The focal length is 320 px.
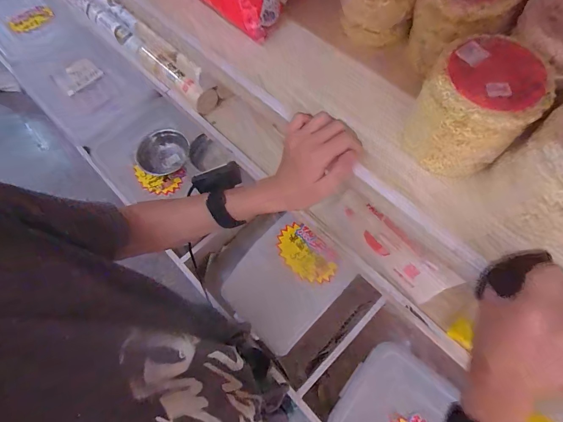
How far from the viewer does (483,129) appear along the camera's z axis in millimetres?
313

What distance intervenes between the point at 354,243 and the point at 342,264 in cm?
9.3

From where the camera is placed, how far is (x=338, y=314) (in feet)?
2.94

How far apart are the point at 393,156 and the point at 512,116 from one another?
0.437 feet

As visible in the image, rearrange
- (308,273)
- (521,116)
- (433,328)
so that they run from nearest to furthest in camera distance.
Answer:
1. (521,116)
2. (433,328)
3. (308,273)

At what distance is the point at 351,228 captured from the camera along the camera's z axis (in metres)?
0.61

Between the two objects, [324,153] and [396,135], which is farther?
[396,135]

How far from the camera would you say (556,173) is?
0.28 meters

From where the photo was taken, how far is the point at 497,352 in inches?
11.43

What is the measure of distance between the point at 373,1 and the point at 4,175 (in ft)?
4.78

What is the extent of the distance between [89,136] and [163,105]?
0.23m

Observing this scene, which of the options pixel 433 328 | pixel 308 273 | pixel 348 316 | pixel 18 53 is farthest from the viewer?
pixel 18 53

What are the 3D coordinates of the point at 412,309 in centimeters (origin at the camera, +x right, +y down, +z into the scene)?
(23.8, 18.0, 57.5)

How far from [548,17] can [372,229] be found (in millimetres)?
361

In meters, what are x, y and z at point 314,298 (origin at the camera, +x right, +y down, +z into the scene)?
(0.075, 0.198, 0.713)

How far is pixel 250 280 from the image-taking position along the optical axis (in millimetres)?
743

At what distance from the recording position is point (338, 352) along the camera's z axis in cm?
73.4

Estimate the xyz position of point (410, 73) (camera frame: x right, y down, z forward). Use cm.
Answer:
(19.3, -20.6, 47.1)

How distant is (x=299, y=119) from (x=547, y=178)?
0.27 m

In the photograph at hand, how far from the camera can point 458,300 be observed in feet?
1.90

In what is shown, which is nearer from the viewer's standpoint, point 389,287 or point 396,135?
point 396,135

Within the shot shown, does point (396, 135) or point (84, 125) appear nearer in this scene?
point (396, 135)

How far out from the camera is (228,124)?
79.8 centimetres
